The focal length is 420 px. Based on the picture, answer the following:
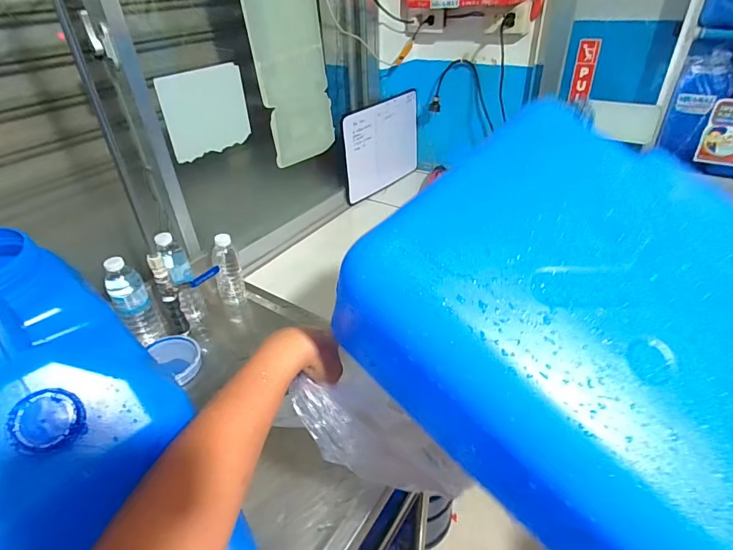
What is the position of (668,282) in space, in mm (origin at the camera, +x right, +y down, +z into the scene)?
(216, 5, 298)

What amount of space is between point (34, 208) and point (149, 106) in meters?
0.39

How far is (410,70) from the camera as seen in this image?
4.567 ft

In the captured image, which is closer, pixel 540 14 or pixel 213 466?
pixel 213 466

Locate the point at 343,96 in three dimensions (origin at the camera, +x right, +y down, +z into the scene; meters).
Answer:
(-0.080, -0.616, 1.440)

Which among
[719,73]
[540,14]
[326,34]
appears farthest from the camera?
[719,73]

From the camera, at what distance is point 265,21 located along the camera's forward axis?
932 millimetres

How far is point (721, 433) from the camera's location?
25.0cm

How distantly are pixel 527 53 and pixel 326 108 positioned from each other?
609mm

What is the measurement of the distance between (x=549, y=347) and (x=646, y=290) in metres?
0.09

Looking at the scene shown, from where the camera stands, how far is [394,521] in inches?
33.51

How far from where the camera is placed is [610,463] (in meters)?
0.24

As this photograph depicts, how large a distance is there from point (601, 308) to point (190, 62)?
122.8 centimetres

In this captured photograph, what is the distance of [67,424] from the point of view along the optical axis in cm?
27.0

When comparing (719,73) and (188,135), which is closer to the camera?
(188,135)

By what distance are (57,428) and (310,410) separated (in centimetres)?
21.5

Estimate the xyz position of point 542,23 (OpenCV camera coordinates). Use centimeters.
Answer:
(47.9, -68.3, 113.7)

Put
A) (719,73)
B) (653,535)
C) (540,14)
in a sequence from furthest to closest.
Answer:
(719,73) → (540,14) → (653,535)

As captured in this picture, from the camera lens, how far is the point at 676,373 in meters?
0.26

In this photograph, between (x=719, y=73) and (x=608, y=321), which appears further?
(x=719, y=73)

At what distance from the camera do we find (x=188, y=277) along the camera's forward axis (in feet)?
2.80

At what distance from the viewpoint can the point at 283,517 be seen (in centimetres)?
59.3

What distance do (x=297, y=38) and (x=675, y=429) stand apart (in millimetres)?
1079
